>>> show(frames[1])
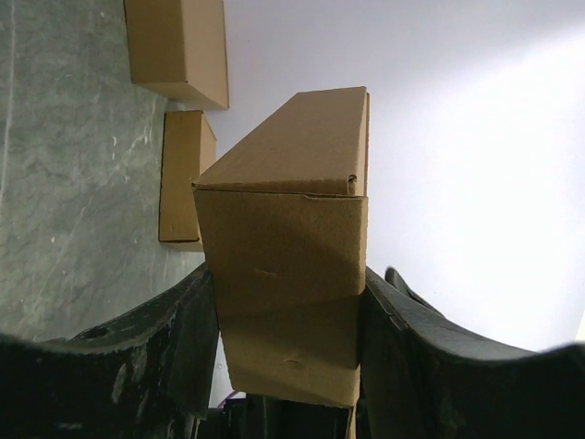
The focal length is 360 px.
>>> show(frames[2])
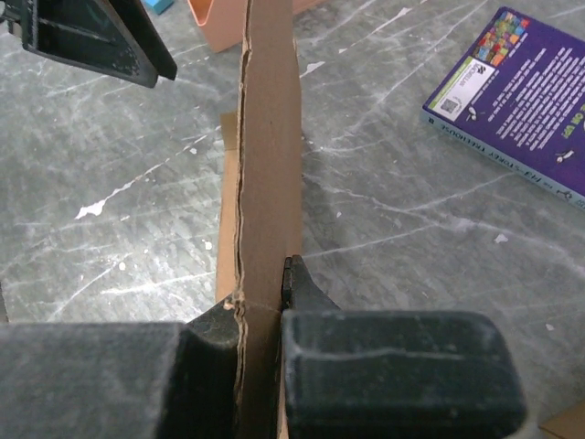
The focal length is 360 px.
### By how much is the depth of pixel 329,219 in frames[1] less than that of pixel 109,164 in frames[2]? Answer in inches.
12.2 inches

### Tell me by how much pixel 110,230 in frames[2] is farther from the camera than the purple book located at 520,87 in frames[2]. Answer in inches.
2.3 inches

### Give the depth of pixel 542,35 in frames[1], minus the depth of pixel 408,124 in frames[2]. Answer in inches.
11.0 inches

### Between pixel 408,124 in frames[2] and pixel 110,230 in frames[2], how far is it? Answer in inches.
13.0 inches

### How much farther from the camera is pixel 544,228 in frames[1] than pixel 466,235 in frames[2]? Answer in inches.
15.8 inches

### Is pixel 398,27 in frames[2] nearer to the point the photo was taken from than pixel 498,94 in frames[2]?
No

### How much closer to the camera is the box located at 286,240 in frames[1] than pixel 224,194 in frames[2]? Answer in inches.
10.1 inches

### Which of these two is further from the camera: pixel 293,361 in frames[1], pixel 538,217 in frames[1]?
Pixel 538,217 in frames[1]

